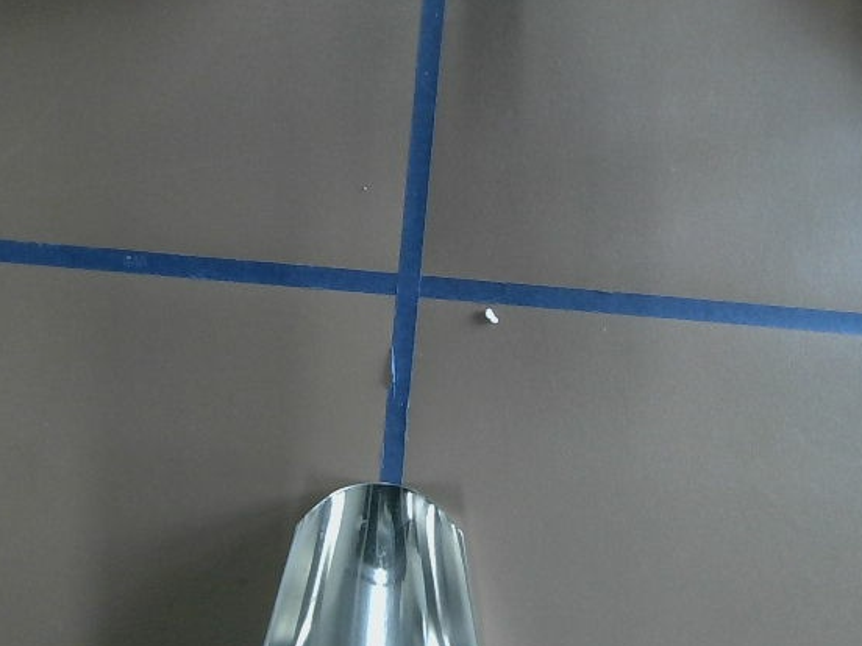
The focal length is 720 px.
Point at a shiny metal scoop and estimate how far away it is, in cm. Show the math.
Position in the image: (370, 638)
Edge pixels: (277, 600), (469, 600)
Span in the image = 469 - 277 = 192 px
Physical span ≈ 8.1 cm
Distance from the camera = focal length · physical span / span in the image = 720 · 8.1 / 192 = 30.4 cm
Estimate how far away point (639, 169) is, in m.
0.325
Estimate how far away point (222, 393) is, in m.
0.318
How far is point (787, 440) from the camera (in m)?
0.330
